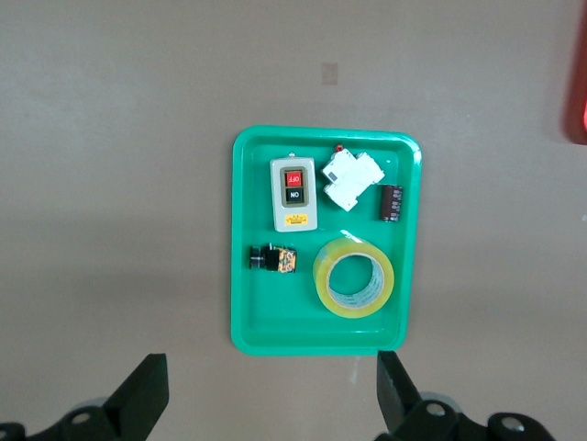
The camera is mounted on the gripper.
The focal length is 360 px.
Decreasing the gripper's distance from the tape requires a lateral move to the right.
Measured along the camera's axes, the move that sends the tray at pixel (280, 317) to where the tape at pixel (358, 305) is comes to 11.4 centimeters right, 2.6 centimeters up and 3.5 centimeters back.
